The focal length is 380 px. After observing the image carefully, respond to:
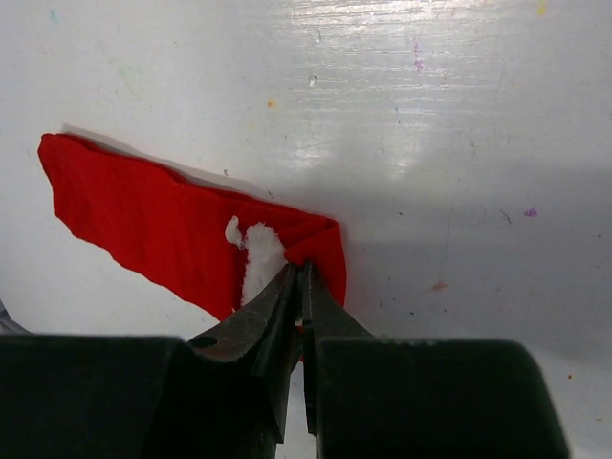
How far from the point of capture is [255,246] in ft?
0.535

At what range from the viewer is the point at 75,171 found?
0.759 ft

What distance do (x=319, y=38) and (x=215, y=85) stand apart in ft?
0.174

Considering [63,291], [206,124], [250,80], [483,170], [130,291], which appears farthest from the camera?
[63,291]

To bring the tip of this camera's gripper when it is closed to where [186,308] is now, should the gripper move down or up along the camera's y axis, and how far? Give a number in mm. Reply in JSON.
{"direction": "down", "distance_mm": 35}

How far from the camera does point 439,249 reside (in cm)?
13.1

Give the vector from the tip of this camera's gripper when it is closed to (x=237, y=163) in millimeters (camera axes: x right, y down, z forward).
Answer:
(-28, -47, 17)

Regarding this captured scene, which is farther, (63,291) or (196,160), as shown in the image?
(63,291)

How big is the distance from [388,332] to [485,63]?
108 millimetres

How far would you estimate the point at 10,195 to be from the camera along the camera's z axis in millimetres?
340

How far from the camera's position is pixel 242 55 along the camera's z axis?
141 millimetres

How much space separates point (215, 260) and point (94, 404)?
159 mm

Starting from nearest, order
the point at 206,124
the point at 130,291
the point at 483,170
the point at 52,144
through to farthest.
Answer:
the point at 483,170
the point at 206,124
the point at 52,144
the point at 130,291

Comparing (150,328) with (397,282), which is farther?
(150,328)

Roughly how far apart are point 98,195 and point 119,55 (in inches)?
3.52

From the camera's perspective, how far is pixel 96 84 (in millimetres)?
198

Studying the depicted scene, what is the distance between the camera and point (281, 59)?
0.133 meters

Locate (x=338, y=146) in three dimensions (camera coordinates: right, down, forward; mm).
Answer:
(9, -29, 135)

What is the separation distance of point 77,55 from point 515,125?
21.2 cm

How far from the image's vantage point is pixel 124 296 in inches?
11.55

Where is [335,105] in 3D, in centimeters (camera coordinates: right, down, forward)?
(0.7, -4.2, 12.9)

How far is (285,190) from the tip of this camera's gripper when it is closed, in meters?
0.035

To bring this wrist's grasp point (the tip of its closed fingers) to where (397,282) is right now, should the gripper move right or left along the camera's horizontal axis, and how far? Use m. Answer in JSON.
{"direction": "right", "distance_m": 0.038}

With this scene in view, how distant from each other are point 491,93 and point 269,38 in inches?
3.04

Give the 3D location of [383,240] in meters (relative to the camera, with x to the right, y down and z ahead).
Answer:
(0.026, 0.005, 0.142)

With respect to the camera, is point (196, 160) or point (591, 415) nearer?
point (591, 415)

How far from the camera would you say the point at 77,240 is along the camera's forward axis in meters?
0.299
